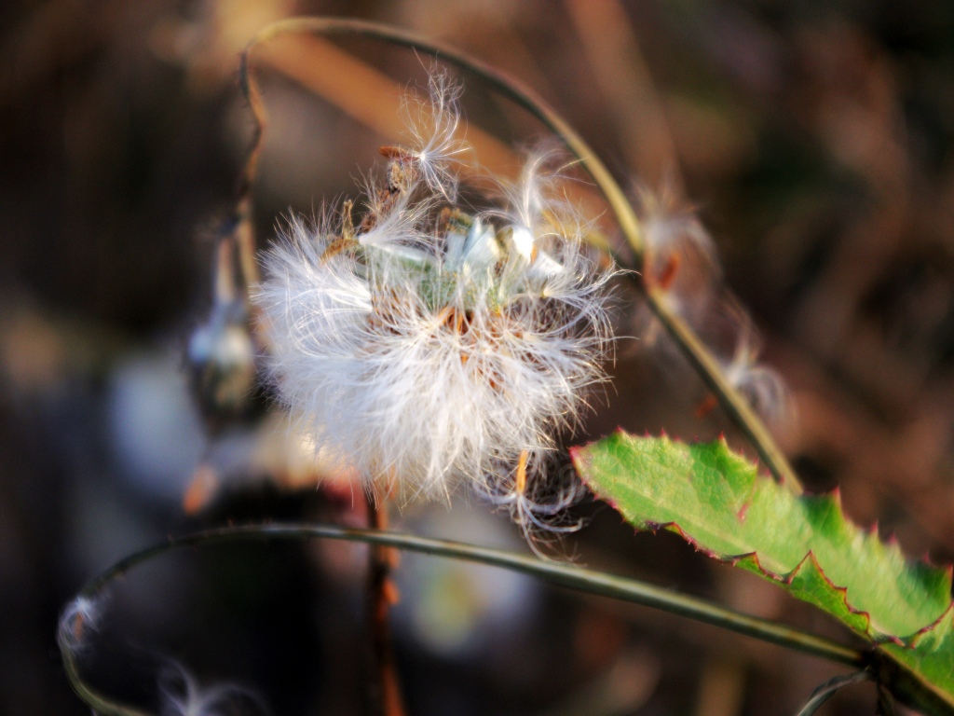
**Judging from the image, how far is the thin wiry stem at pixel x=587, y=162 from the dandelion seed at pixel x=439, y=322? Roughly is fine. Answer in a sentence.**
As the crow flies, the thin wiry stem at pixel x=587, y=162 to the dandelion seed at pixel x=439, y=322 is 23 mm.

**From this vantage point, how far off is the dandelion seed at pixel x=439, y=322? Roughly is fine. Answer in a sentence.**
The dandelion seed at pixel x=439, y=322 appears at a camera distance of 83 mm.

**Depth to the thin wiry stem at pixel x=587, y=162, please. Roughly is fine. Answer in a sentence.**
Measured from the camera, the thin wiry stem at pixel x=587, y=162 is 96 mm away.

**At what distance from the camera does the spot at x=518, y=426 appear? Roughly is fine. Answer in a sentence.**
From the lens, the spot at x=518, y=426 is about 81 mm away.

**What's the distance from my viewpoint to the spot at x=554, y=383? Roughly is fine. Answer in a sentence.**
The spot at x=554, y=383 has a depth from the camera of 83 mm.

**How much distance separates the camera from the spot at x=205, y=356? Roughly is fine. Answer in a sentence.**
The image puts the spot at x=205, y=356 at a depth of 100 mm.

